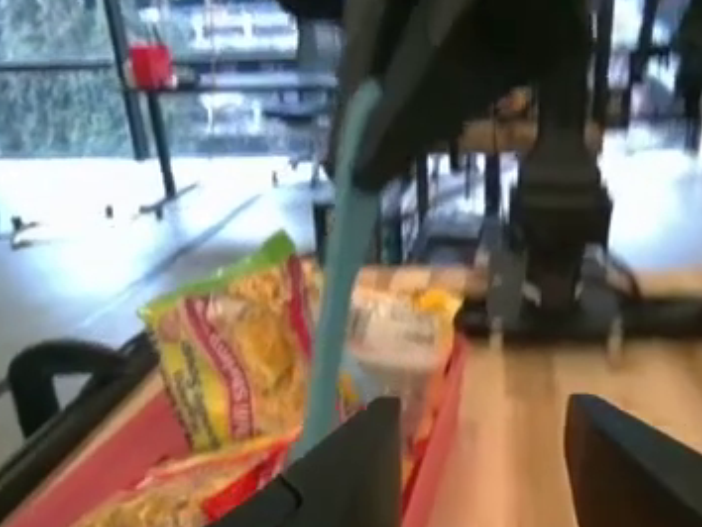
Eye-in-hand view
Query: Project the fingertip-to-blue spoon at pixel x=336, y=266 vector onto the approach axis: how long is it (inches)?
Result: About 2.5 inches, forward only.
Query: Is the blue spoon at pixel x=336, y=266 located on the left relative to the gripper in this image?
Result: Yes
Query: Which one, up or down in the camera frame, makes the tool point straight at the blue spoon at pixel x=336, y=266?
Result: Up, as the camera sees it.
